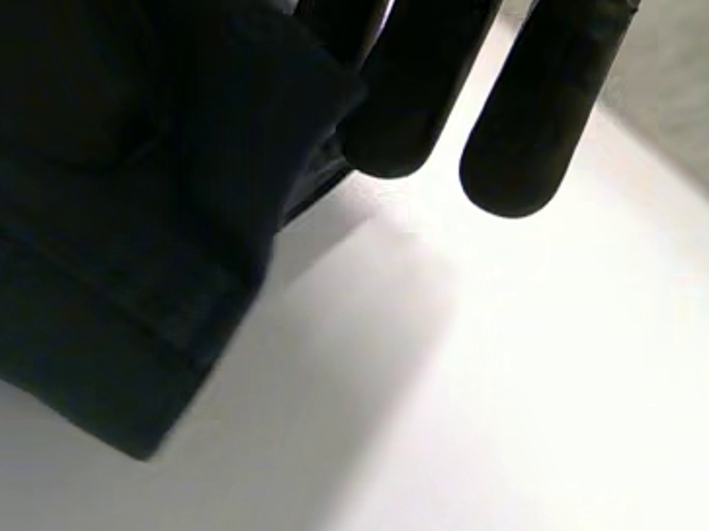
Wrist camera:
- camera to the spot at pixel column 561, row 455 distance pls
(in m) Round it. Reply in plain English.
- The distance between the lens and the spot at pixel column 561, row 455 is 0.24 m.
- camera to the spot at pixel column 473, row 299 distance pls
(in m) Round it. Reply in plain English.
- The distance between the lens and the spot at pixel column 473, row 299 is 0.27 m.
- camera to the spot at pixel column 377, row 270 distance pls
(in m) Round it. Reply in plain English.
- The distance between the lens and the spot at pixel column 377, row 270 is 0.24 m.
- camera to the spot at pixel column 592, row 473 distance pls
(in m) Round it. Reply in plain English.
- The distance between the lens and the spot at pixel column 592, row 473 is 0.24 m.
